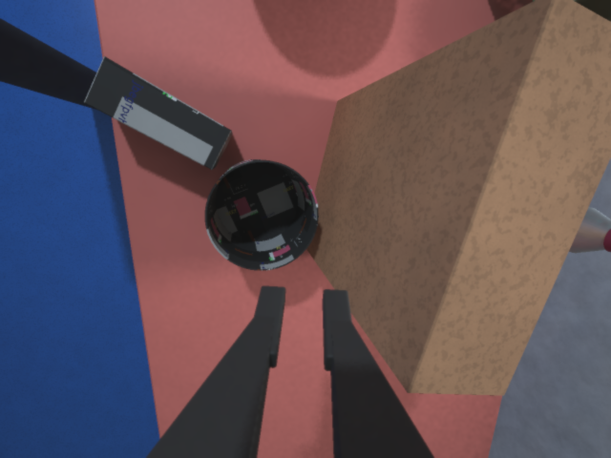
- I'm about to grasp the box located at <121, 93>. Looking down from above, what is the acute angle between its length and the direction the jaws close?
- roughly 27 degrees
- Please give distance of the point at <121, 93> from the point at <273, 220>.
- roughly 0.183 metres
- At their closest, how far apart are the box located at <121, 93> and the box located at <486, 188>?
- roughly 0.103 metres
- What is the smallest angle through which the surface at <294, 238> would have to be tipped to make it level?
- roughly 89 degrees
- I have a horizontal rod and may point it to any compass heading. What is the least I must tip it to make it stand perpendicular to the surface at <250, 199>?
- roughly 90 degrees
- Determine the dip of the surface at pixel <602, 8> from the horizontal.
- roughly 87 degrees
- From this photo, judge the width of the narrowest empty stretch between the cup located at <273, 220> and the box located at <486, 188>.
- roughly 0.014 metres
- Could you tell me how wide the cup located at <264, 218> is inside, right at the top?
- roughly 0.096 metres
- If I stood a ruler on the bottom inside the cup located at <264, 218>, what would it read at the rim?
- roughly 0.081 metres
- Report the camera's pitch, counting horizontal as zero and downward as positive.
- roughly 70 degrees
